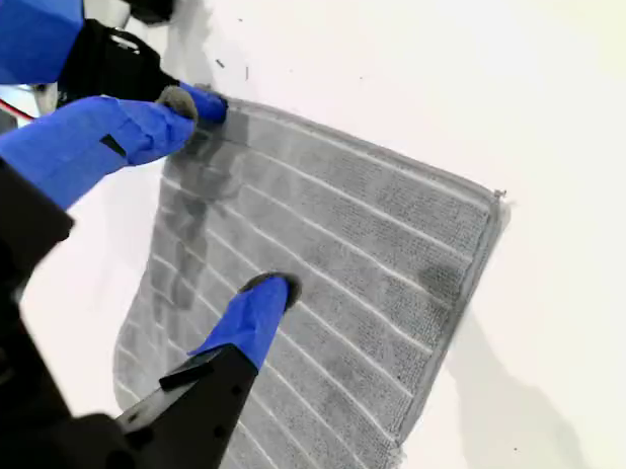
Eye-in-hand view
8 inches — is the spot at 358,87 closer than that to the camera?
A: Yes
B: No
B: No
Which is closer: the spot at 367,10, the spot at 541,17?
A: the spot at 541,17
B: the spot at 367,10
A: the spot at 541,17
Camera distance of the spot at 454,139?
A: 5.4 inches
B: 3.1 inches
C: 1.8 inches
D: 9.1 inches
D: 9.1 inches
